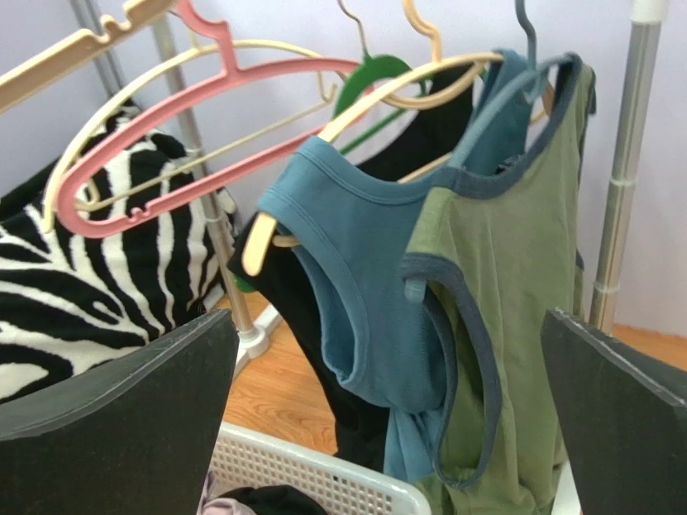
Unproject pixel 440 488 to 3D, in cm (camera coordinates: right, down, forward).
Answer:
(10.4, 24.6, 55.9)

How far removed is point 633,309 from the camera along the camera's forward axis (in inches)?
30.58

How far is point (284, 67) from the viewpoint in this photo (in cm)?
60.8

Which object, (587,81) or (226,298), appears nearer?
(587,81)

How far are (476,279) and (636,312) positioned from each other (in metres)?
0.523

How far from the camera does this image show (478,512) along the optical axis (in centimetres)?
54.4

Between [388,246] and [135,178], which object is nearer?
[388,246]

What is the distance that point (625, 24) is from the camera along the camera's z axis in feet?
1.900

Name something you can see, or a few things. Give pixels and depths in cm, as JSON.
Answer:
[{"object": "round metal rail", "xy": [627, 150], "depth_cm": 41.7}]

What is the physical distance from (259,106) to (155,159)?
0.713 ft

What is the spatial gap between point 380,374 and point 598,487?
0.414 metres

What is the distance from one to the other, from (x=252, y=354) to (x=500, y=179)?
0.580 metres

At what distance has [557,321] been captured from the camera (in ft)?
0.432

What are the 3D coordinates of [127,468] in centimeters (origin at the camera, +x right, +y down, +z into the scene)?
(-3.6, 3.6, 9.3)

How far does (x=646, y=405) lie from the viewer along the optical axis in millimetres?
84

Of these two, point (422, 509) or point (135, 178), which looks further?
point (135, 178)

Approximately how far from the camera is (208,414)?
131mm

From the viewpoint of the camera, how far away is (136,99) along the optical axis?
1020mm
